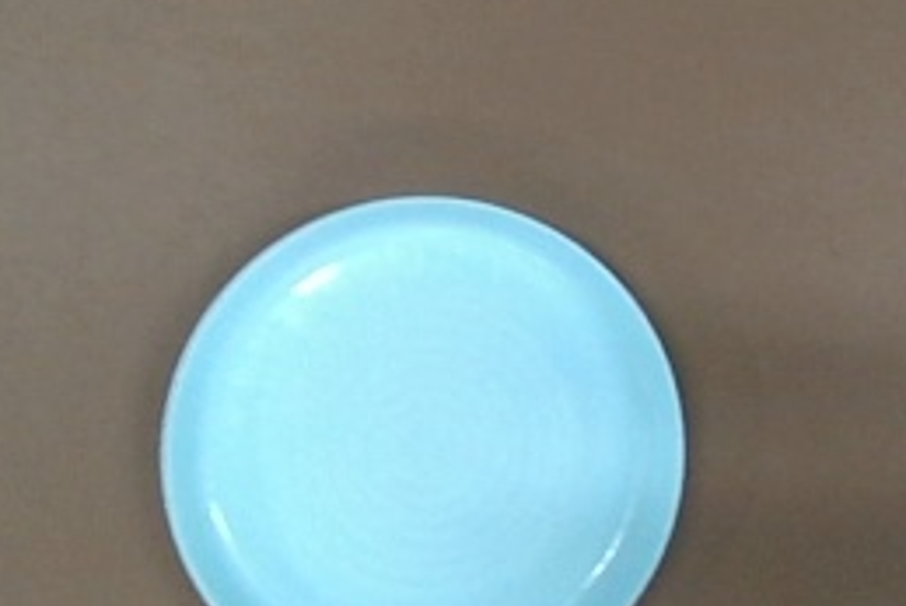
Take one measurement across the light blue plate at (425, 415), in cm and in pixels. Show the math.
Real size ≈ 18.8 cm
Opposite edges: (162, 455), (683, 455)
Size in pixels = 683 − 162 = 521 px
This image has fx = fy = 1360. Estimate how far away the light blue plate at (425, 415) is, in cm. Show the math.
Distance from the camera = focal length × real size ÷ size in pixels = 1360 × 18.8 ÷ 521 = 49.1 cm
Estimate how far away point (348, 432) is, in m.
0.499
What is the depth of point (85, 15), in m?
0.491
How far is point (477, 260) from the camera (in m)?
0.501
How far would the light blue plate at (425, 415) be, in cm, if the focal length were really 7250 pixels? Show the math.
Distance from the camera = focal length × real size ÷ size in pixels = 7250 × 18.8 ÷ 521 = 261.6 cm
